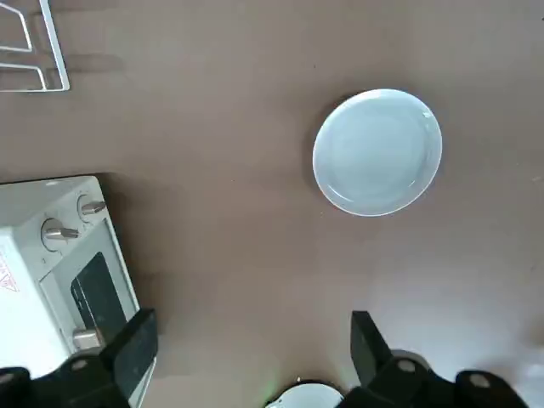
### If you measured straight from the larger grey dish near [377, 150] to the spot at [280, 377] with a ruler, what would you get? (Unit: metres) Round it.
approx 0.48 metres

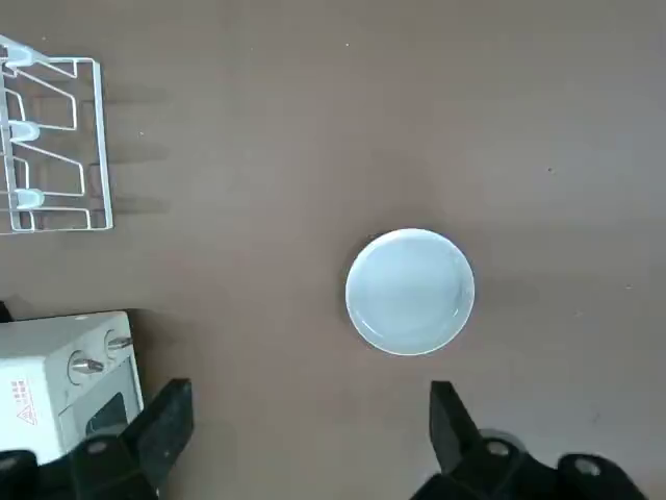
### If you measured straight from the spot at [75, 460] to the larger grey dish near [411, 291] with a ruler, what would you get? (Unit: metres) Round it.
approx 0.53 metres

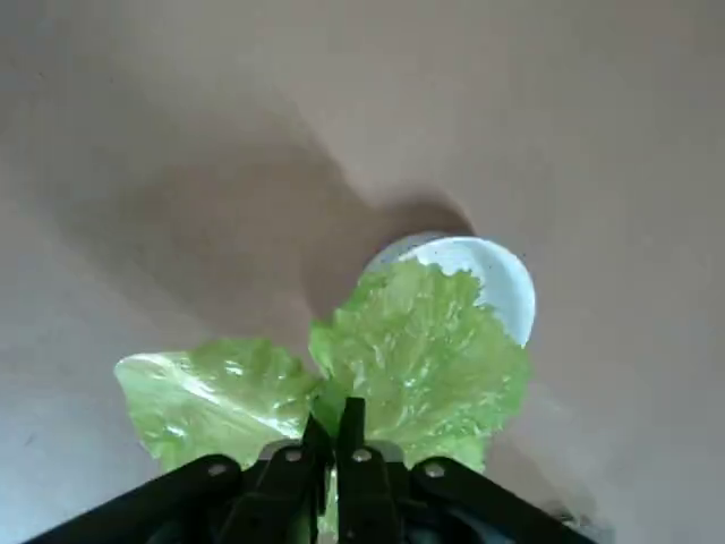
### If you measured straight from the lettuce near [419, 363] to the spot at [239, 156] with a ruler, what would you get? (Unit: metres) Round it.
approx 0.15 metres

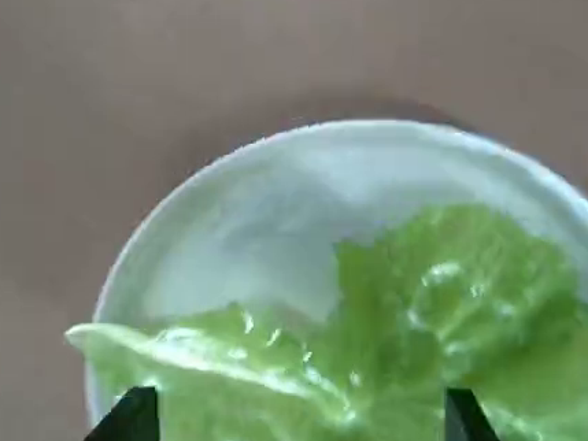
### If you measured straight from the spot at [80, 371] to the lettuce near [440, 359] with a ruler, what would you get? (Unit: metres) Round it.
approx 0.13 metres

